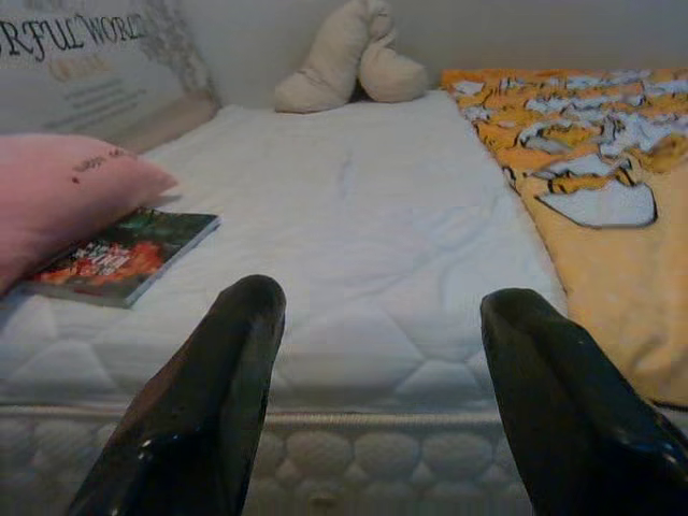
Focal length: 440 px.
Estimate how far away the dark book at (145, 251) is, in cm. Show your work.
True span ≈ 21.2 cm
Endpoints: (63, 298), (210, 214)
Span in pixels = √((210 − 63)² + (298 − 214)²) = 169 px
Distance = focal length × true span ÷ span in pixels = 440 × 21.2 ÷ 169 = 55.2 cm
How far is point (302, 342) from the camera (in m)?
0.420
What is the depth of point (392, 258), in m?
0.503
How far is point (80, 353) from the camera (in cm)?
43.8
